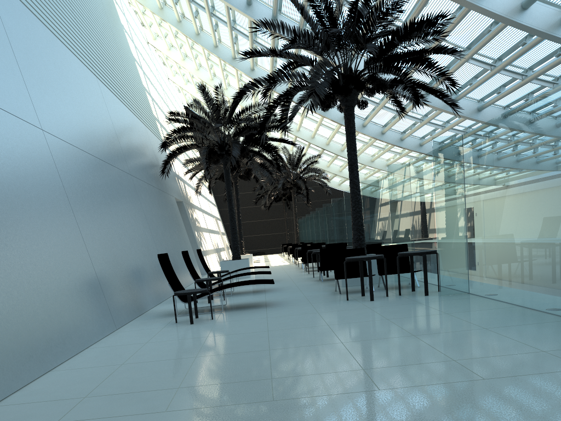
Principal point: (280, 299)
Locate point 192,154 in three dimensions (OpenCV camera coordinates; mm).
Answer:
(-6093, -10051, 33100)

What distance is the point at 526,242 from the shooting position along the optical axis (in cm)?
627

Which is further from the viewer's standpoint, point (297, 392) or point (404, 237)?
point (404, 237)

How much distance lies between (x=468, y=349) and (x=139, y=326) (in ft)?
17.4

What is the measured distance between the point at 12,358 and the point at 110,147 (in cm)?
781

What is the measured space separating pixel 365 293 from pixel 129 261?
4.81m

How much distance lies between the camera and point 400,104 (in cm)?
1249

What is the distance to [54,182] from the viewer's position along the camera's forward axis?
7145mm

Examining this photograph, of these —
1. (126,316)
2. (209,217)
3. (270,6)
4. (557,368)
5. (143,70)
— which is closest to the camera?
(557,368)

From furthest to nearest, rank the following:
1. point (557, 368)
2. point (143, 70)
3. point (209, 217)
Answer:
1. point (209, 217)
2. point (143, 70)
3. point (557, 368)

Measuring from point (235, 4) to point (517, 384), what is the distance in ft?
53.9

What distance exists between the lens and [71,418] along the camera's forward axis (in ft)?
12.0

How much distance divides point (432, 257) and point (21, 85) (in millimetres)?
7826

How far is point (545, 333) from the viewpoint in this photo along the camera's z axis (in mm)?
4945

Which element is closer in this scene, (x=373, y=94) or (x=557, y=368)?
(x=557, y=368)

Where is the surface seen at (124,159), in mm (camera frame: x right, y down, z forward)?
(-3976, -3574, 12184)

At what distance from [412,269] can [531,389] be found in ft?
19.2

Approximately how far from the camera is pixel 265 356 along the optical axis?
16.6 ft

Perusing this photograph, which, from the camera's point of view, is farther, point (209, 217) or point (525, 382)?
point (209, 217)

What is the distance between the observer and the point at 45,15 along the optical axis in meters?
9.43

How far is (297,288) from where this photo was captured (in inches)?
455

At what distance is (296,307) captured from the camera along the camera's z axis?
27.8ft

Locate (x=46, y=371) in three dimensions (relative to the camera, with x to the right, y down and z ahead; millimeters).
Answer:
(-2558, 785, 5217)
